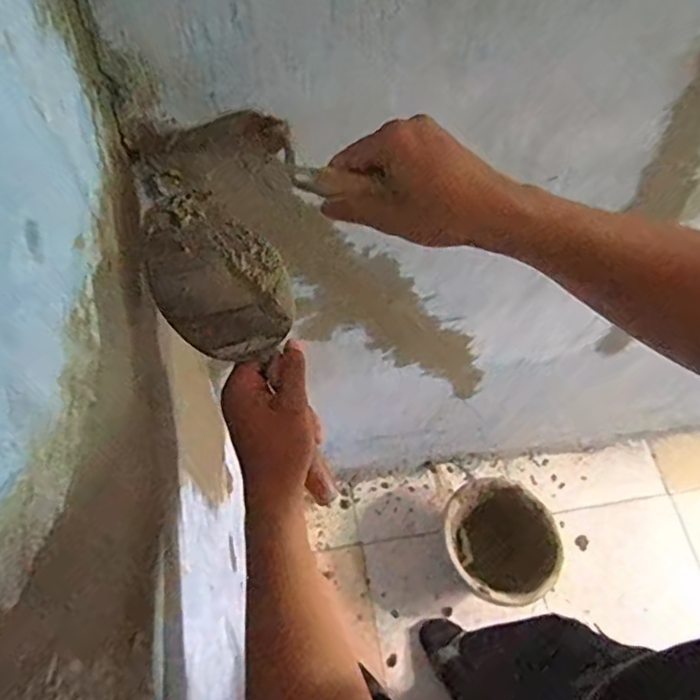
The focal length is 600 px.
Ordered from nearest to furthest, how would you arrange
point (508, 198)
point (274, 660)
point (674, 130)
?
point (508, 198) < point (274, 660) < point (674, 130)

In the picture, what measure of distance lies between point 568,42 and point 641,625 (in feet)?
4.670

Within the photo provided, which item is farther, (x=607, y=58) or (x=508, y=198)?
(x=607, y=58)

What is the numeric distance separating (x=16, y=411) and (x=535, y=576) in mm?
1363

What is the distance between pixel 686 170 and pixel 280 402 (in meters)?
0.505

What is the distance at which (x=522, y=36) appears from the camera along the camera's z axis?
1.538 ft

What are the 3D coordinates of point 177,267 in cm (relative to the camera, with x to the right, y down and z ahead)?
(-14.8, -7.2, 51.0)

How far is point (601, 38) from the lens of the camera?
0.485m

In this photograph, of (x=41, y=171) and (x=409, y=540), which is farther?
(x=409, y=540)

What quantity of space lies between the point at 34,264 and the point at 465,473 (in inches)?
56.24

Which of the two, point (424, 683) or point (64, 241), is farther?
point (424, 683)

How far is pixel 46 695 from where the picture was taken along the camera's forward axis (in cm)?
22.6

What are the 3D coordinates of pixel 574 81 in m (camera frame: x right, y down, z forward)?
(0.201, -0.241, 0.522)

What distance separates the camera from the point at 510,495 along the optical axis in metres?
1.416

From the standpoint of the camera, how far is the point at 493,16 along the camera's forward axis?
17.43 inches

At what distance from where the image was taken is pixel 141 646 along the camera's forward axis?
36.6 cm

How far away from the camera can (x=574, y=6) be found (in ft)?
1.488

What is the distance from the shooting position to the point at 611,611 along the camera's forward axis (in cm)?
147.2

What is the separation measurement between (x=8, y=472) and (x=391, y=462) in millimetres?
1376

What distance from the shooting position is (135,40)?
397mm

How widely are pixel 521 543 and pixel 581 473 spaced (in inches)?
12.85

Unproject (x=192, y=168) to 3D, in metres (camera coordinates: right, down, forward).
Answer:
(-0.138, -0.159, 0.513)

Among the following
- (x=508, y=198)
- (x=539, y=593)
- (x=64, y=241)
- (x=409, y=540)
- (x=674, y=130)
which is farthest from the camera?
(x=409, y=540)
